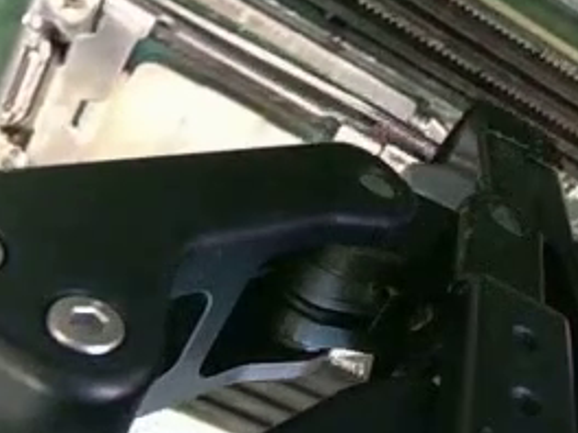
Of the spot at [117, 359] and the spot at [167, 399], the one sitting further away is the spot at [167, 399].
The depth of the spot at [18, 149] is 19.6 centimetres.
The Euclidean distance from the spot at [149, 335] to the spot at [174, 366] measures 2.1 centimetres.
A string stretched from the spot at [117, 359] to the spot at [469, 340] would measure 3.4 centimetres.
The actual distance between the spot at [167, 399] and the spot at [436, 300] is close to 3.3 centimetres.
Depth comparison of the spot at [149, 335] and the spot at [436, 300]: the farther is the spot at [436, 300].
